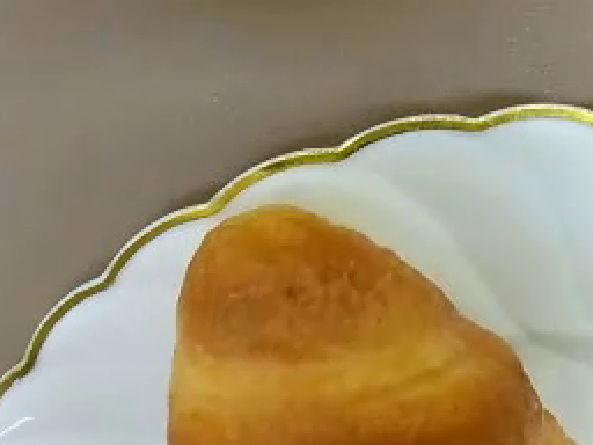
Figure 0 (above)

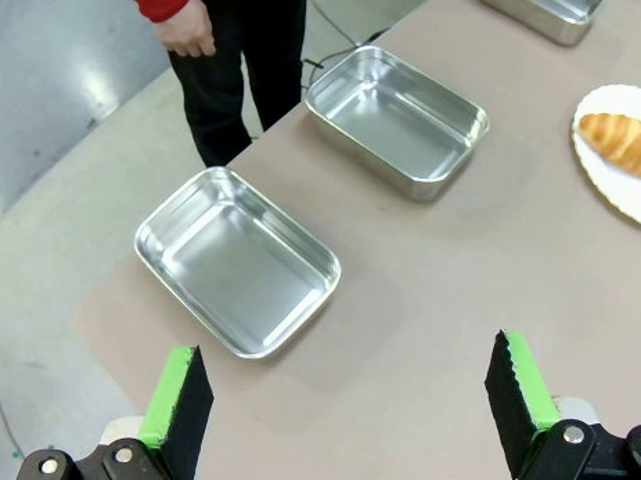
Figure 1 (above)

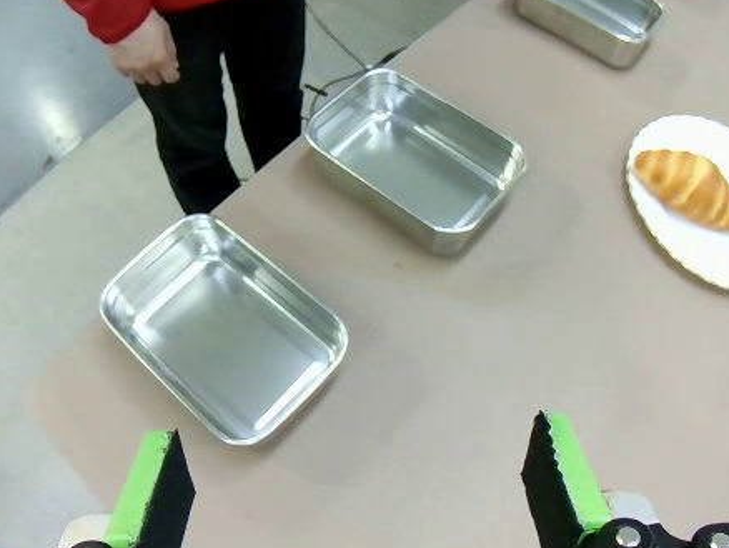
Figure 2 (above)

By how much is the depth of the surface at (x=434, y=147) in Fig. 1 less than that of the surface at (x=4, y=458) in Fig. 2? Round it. 73 cm
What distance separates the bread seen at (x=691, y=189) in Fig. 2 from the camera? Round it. around 54 cm
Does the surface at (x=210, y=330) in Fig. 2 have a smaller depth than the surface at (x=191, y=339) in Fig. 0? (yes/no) no
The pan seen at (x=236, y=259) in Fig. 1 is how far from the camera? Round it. around 51 cm
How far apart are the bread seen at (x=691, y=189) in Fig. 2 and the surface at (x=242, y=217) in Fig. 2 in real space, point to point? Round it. around 44 cm
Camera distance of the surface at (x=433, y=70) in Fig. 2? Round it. around 66 cm
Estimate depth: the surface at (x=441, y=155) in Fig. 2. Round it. around 60 cm
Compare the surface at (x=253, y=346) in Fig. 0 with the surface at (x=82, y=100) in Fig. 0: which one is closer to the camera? the surface at (x=253, y=346) in Fig. 0
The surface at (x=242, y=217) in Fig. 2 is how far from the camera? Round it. around 56 cm
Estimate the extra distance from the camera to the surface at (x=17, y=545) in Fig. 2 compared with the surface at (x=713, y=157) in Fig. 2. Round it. around 59 cm
